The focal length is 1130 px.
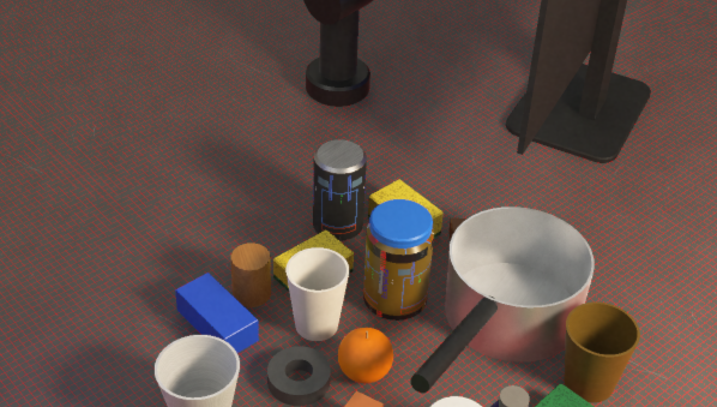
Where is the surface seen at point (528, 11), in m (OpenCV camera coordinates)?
(0.288, -0.326, 1.918)

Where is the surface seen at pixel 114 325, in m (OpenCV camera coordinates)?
(-0.290, 0.145, 1.351)

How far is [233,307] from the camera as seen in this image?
133.0 cm

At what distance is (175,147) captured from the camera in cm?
160.9

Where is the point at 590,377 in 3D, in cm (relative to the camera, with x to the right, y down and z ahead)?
(25.6, 19.2, 125.3)

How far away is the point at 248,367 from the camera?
1310 mm

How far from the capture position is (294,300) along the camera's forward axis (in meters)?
1.306

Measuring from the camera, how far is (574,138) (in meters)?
1.640

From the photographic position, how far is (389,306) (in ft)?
4.434

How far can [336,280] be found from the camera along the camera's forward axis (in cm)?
133.9

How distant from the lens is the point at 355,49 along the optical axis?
1.665 meters

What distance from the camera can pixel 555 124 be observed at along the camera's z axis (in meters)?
1.665
